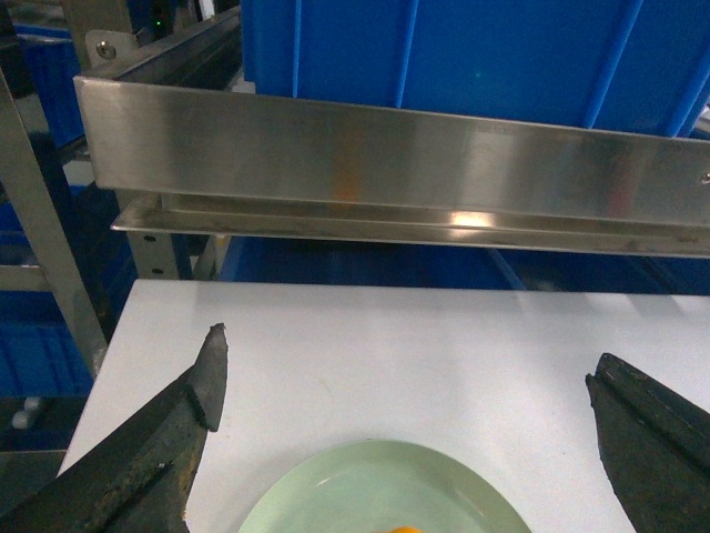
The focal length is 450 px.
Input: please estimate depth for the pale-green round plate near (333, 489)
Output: ~0.277 m
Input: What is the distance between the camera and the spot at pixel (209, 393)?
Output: ~0.093 m
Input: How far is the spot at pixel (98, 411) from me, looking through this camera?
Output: ~0.301 m
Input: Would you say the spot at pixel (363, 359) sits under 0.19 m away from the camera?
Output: no
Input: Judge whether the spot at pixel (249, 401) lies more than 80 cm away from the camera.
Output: no
